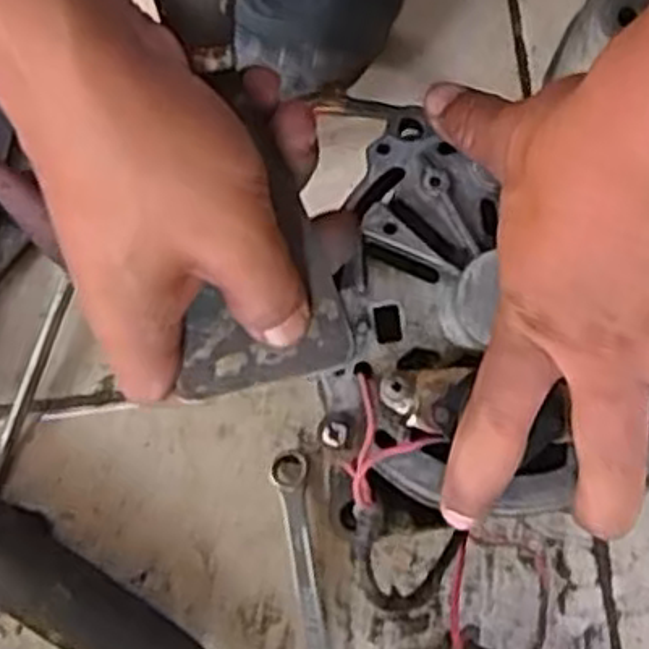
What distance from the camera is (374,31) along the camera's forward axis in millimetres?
498

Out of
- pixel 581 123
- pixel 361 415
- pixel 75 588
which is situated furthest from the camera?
pixel 75 588

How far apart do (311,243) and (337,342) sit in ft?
0.118

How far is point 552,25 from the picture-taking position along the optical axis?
50.8 centimetres

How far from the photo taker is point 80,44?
0.255 meters

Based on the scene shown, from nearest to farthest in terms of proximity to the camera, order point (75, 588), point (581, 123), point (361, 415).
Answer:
point (581, 123) → point (361, 415) → point (75, 588)

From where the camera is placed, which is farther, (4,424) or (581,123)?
(4,424)

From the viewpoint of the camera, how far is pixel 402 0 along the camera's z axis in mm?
513

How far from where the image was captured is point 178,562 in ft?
1.620

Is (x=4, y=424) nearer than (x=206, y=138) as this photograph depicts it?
No

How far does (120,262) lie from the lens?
0.918 ft

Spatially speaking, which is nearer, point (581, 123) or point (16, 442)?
point (581, 123)

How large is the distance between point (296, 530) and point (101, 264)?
237 millimetres

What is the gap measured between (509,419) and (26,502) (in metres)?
0.291

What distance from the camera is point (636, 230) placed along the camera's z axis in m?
0.260

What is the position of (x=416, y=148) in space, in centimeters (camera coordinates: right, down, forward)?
(3.4, -6.5, 35.1)

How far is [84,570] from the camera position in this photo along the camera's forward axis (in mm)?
475

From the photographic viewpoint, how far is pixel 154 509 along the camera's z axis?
0.501 metres

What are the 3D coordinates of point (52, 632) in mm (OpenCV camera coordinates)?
(-117, 131, 465)

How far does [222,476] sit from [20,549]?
94 millimetres

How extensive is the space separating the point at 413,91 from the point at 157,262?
0.275 meters

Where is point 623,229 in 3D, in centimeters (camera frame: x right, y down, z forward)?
(8.2, -2.6, 26.1)

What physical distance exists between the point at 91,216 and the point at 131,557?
0.264 m
